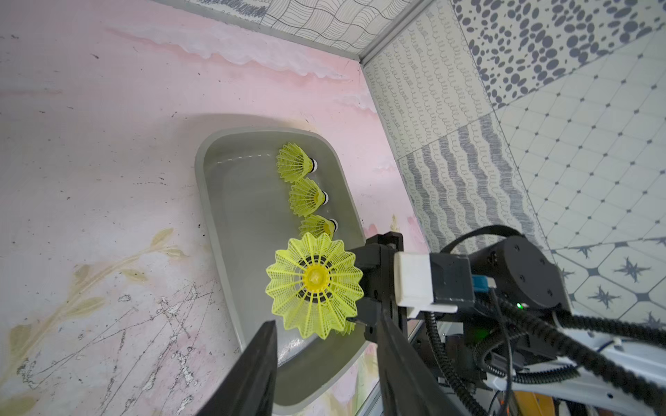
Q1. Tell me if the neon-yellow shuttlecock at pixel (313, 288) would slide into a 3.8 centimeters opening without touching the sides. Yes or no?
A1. no

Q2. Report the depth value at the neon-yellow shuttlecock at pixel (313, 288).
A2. 16.4 centimeters

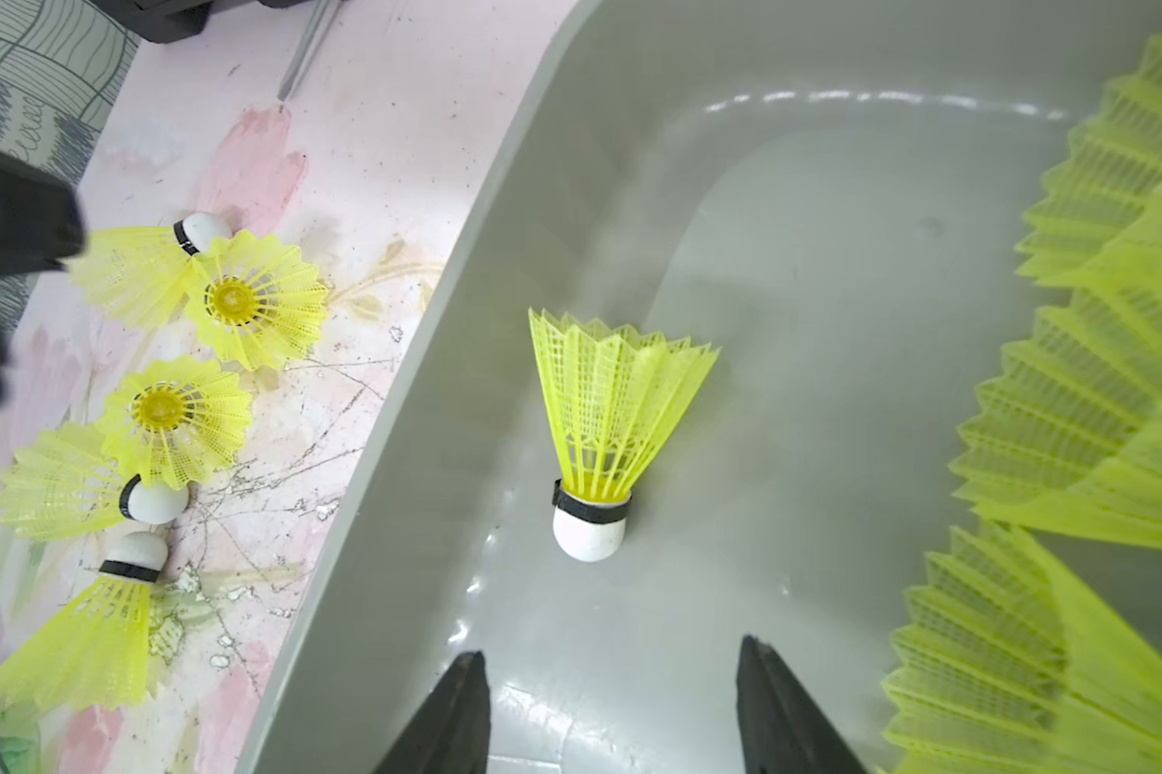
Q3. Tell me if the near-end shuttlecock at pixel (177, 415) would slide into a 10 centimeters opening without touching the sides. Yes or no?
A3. yes

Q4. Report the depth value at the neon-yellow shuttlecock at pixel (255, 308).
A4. 28.6 centimeters

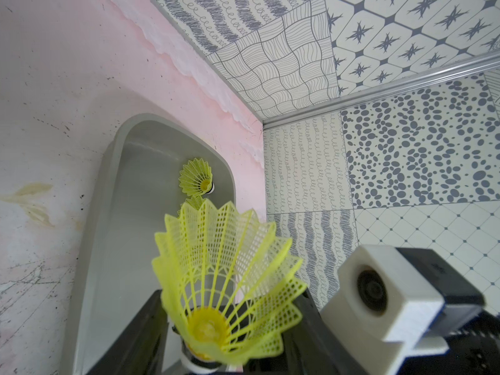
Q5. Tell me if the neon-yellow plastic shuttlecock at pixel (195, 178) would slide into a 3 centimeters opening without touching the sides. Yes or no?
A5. no

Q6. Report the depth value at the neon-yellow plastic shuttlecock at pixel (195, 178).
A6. 38.2 centimeters

